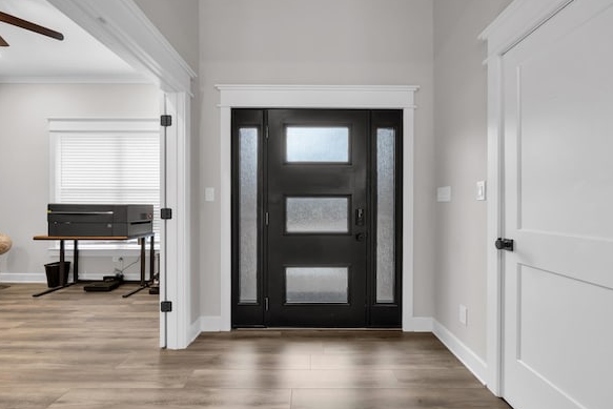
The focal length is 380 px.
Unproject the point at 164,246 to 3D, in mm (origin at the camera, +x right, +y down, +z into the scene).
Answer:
(-1076, 320, 2939)

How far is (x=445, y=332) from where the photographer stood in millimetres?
2977

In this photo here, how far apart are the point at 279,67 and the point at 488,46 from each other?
1.69m

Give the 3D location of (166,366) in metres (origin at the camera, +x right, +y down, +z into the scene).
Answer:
(-0.94, 1.09, 2.60)

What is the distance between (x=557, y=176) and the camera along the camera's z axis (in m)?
1.69

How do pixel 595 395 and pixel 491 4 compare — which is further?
pixel 491 4

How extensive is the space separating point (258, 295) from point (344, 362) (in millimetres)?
1041

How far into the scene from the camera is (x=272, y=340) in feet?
10.1

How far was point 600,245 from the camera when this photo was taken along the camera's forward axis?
1.44 metres

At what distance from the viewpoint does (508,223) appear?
2083 mm

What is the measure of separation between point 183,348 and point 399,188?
2161 mm

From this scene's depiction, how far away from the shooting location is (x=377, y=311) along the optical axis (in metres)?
3.34

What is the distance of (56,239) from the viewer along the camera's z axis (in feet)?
15.7

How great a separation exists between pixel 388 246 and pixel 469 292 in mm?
915

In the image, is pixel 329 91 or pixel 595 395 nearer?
pixel 595 395

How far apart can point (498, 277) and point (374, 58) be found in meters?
2.09

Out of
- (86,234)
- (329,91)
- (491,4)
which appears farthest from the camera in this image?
(86,234)

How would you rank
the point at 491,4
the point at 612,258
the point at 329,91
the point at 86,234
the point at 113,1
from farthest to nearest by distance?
the point at 86,234
the point at 329,91
the point at 491,4
the point at 113,1
the point at 612,258

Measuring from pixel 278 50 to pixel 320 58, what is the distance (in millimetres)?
364

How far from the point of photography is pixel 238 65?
331cm

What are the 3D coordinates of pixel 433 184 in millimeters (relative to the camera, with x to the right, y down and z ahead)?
(1089, -170, 3272)

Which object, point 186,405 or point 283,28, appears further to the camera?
point 283,28

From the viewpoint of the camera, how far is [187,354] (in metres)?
2.79
